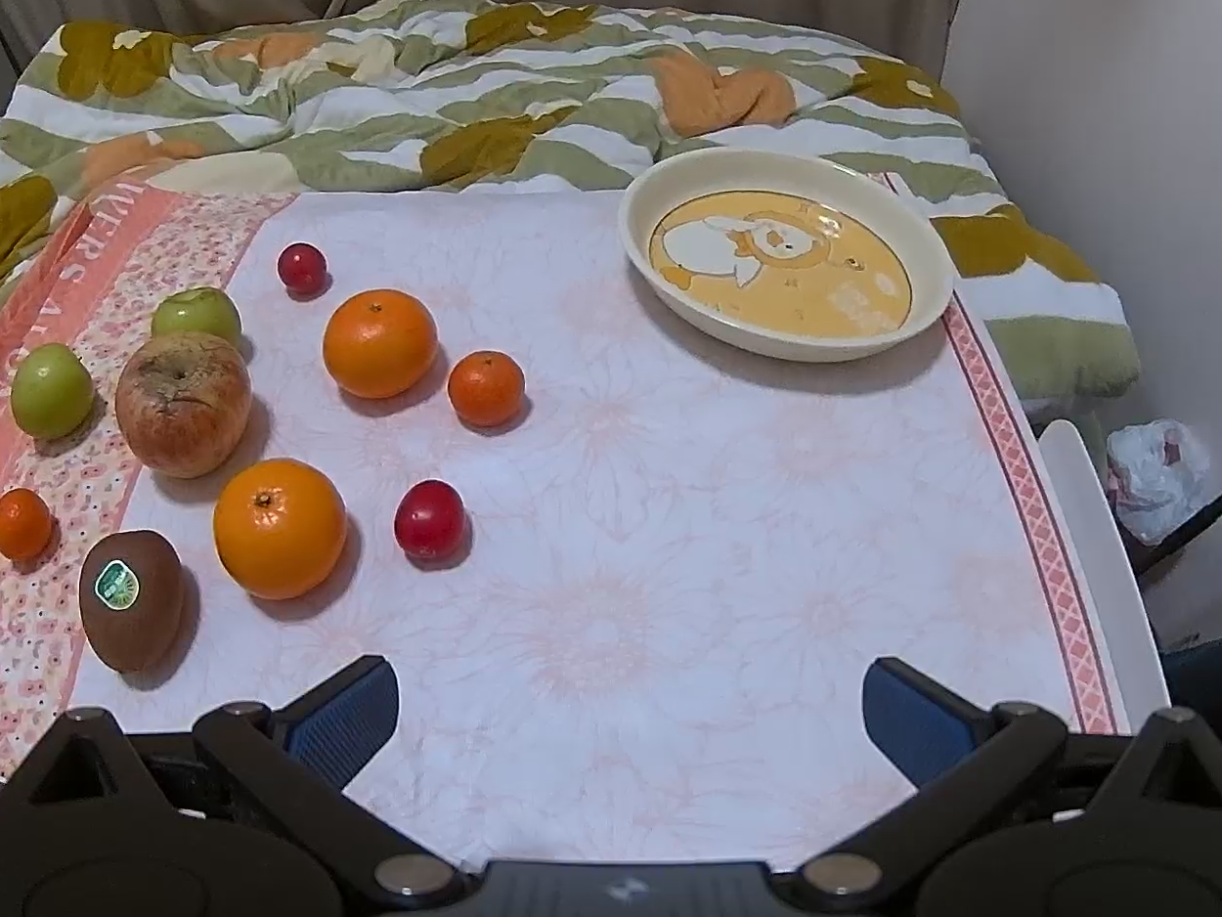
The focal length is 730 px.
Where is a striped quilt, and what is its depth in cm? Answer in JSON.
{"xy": [423, 90], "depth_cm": 93.6}
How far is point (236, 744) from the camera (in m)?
0.077
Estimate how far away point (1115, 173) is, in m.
0.774
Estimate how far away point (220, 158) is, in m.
0.753
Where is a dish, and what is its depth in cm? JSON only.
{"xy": [788, 257], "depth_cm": 42.6}
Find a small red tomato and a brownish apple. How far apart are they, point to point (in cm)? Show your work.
Small red tomato: at (429, 522), depth ≈ 29.1 cm
Brownish apple: at (185, 394), depth ≈ 28.5 cm
Gap in the image plane ≈ 13.2 cm
Depth gap = 29.1 - 28.5 = 0.6 cm
Total distance = √(gap in the image plane² + depth gap²) = √(13.2² + 0.6²) = 13.2 cm
